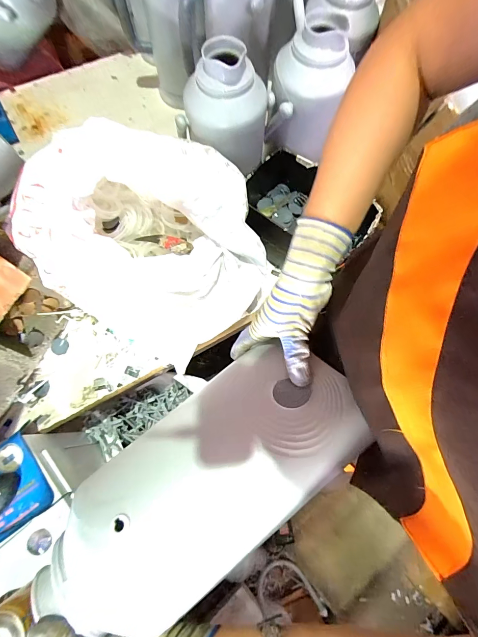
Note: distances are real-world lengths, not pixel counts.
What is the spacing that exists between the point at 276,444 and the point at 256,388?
0.06m

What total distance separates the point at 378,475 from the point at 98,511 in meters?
0.26

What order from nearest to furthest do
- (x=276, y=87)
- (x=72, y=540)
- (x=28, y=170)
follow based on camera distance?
(x=72, y=540) < (x=28, y=170) < (x=276, y=87)

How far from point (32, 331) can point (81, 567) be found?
0.59m

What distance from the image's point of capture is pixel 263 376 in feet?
1.13

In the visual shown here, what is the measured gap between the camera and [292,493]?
0.28 m

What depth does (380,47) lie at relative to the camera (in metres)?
0.28

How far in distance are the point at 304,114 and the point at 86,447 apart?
976 mm

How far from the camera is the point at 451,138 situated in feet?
0.56

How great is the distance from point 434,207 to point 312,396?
20.0 cm

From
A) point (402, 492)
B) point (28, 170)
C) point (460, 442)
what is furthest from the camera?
point (28, 170)

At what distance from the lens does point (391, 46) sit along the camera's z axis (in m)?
0.28

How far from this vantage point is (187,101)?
22.44 inches

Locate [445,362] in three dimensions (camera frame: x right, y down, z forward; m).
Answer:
(0.101, 0.021, 0.151)

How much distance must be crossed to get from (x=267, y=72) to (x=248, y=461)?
116.5 cm

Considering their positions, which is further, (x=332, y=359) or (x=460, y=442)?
(x=332, y=359)

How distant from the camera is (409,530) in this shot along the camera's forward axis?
0.21 m

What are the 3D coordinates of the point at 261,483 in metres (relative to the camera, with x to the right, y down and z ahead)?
(0.021, 0.150, 0.279)

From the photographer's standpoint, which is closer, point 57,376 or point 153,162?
point 153,162

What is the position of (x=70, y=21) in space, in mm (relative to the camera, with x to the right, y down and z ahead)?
(-608, -1069, 1139)

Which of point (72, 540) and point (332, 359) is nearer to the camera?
point (72, 540)

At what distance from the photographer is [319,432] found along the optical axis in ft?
0.95

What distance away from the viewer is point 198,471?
275 mm
